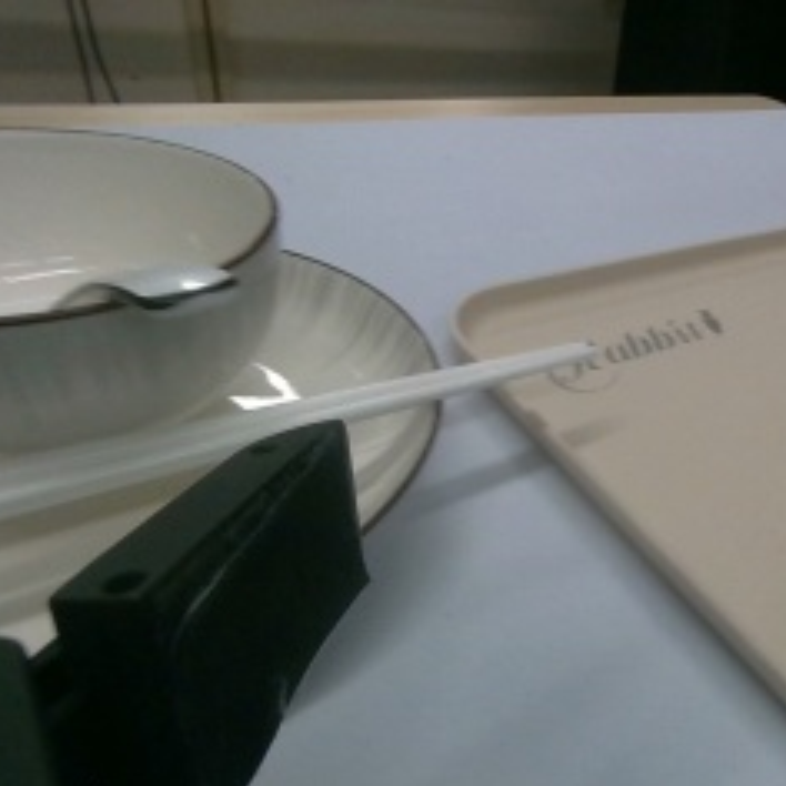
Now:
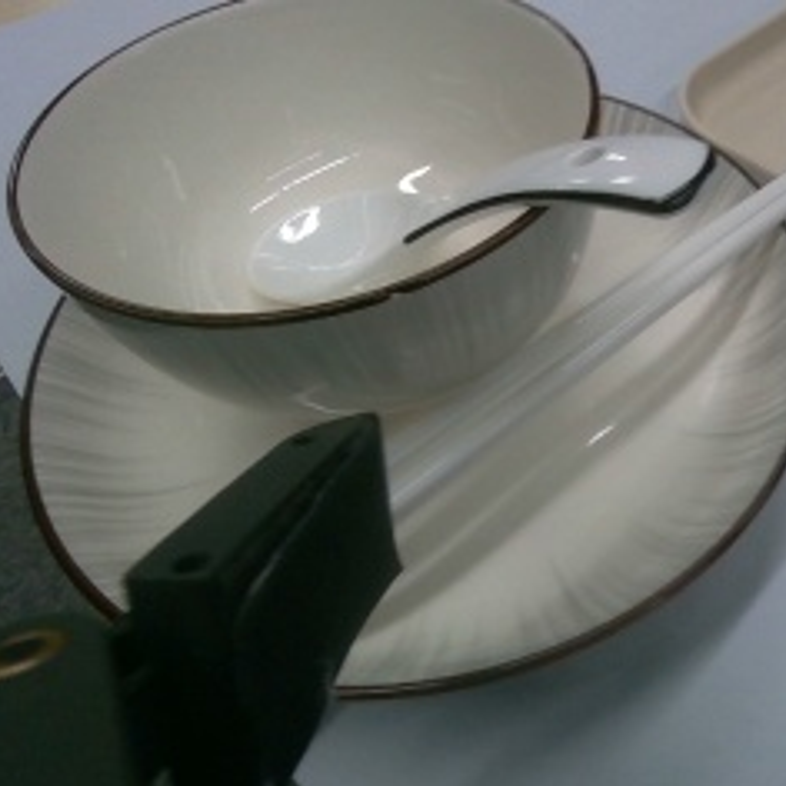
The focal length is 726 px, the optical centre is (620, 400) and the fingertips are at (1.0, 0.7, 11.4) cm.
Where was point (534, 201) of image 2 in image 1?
[115, 296]
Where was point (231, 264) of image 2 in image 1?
out of view
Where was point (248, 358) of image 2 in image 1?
out of view
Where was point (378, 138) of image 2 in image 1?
[118, 261]
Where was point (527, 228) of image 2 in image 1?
[94, 315]
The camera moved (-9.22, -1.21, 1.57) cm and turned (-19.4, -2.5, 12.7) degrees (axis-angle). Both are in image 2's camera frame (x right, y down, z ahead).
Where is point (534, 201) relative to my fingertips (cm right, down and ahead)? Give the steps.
Same point in image 1: (115, 296)
Lens distortion: small
Corrected for the turn = (115, 296) rotated by (19.4, 2.5, -12.7) degrees = (82, 155)
Parallax in x = 82 - 534 = -452 px
Pixels from centre = 82 - 620 = -538 px
Depth = (focal length * move right - pixels from centre * move ahead) / parallax = (726 * (-9.22) - (-538) * 1.57) / (-452) = (-6693.72 - (-844.66)) / (-452) = -5849.06 / (-452) = 12.9 cm
Right of the camera = (x - centre x) * depth / focal length = (534 - 620) * 12.9 / 726 = -1.5 cm
Down from the camera = (y - centre y) * depth / focal length = (201 - 400) * 12.9 / 726 = -3.5 cm
Offset = (right, down, depth) - fingertips = (-1.5, -3.5, 12.9) - (1.0, 0.7, 11.4) = (-2.5, -4.2, 1.5) cm
Would the fingertips close on that exact spot? no
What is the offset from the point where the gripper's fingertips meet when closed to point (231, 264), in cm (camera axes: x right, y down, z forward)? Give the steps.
Same point in image 1: out of view, so can't triangulate
Depth ≈ 17.6 cm
Right of the camera = (x - centre x) * depth / focal length = (231 - 620) * 17.6 / 726 = -9.4 cm
Down from the camera = (y - centre y) * depth / focal length = (264 - 400) * 17.6 / 726 = -3.3 cm
Offset = (right, down, depth) - fingertips = (-9.4, -3.3, 17.6) - (1.0, 0.7, 11.4) = (-10.4, -4.0, 6.2) cm
Would the fingertips close on that exact spot? no
